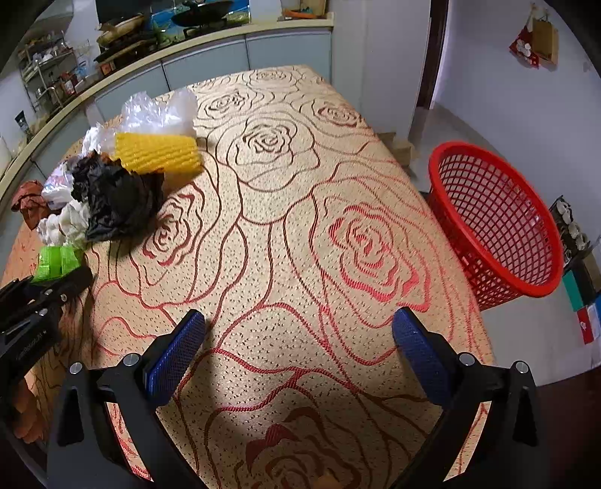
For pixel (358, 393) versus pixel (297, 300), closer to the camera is pixel (358, 393).
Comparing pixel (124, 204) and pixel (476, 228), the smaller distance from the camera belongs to pixel (124, 204).
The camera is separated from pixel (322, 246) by 14 cm.
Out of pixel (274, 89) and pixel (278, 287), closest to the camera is pixel (278, 287).
